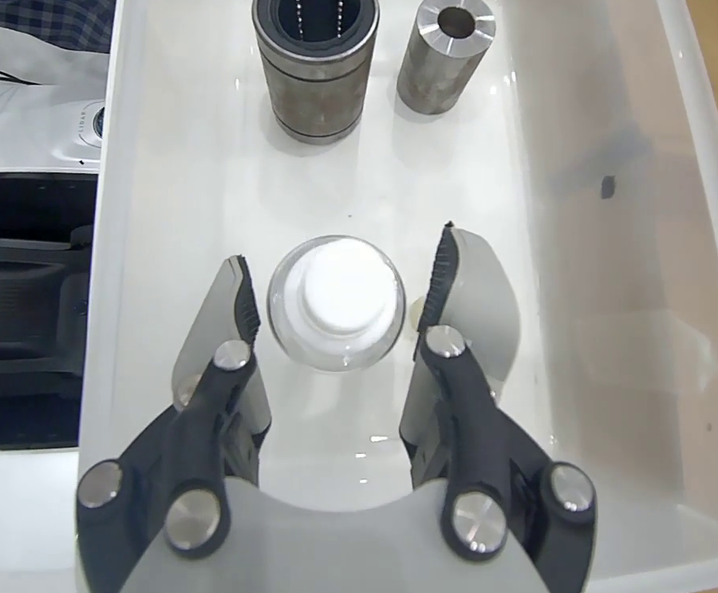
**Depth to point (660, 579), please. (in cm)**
Maybe 11.2 centimeters.

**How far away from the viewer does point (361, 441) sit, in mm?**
Close to 198 millimeters.

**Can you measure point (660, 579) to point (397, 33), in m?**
About 0.270 meters apart.

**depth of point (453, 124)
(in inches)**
About 8.4 inches.

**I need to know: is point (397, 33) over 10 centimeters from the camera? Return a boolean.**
true

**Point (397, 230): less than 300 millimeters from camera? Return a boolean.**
true

